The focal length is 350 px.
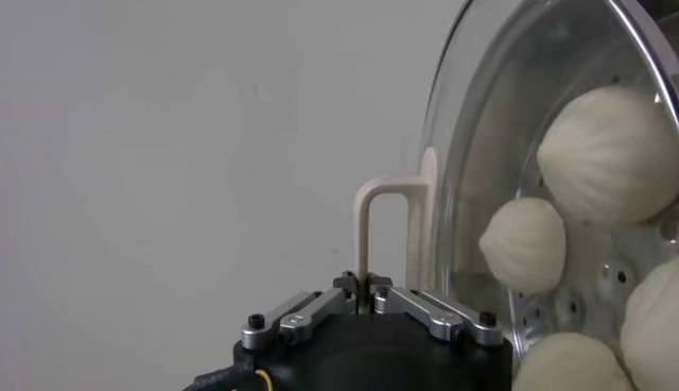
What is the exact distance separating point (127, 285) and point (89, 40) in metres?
0.36

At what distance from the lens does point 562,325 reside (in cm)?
27.7

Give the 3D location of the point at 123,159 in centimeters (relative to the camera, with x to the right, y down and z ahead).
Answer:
(-32.3, -6.2, 51.9)

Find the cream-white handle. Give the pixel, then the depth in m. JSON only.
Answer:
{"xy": [384, 227], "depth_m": 0.522}

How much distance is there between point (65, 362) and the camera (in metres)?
0.55

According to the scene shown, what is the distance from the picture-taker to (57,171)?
52.4 cm

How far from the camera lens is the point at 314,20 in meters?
0.49

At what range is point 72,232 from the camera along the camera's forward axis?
1.749 ft

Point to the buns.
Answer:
(610,154)

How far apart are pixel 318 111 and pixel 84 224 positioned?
1.306ft

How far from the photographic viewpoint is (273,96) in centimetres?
50.4

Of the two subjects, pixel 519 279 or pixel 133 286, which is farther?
pixel 133 286

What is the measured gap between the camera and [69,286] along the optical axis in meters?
0.54

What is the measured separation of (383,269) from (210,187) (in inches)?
11.24

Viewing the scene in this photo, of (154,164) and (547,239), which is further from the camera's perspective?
(154,164)

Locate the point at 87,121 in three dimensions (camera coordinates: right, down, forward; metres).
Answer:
(-0.374, -0.118, 0.515)

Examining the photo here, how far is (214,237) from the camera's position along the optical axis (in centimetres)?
52.5

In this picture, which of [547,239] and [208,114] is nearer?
[547,239]

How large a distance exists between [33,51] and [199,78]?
0.25 meters
